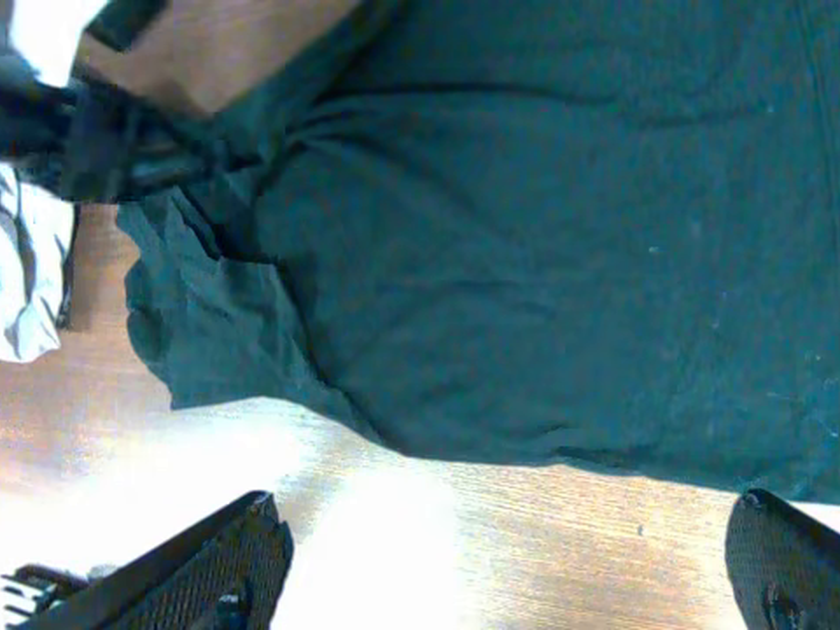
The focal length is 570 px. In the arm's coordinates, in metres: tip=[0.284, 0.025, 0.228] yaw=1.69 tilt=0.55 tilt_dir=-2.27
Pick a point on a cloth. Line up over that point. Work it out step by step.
Cloth: pixel (557, 254)
Spot straight below the gripper: (671, 362)
Gap right in the image ≈ -0.066 m
Gap up in the image ≈ 0.061 m
Image right, in the arm's axes = (cos(yaw), sin(yaw)) = (cos(1.69), sin(1.69)) = (-0.119, 0.993)
Image up, in the arm's axes = (-sin(yaw), cos(yaw)) = (-0.993, -0.119)
Move = gap right * image right + gap up * image up = -0.066 * (-0.119, 0.993) + 0.061 * (-0.993, -0.119) = (-0.053, -0.073) m
Goal = tip + move = (0.284, 0.025) + (-0.053, -0.073) = (0.231, -0.048) m
Length of the move = sqrt((-0.053)^2 + (-0.073)^2) = 0.090 m
Lined up to begin with (within 0.02 m)? 0.090 >= 0.02, so no
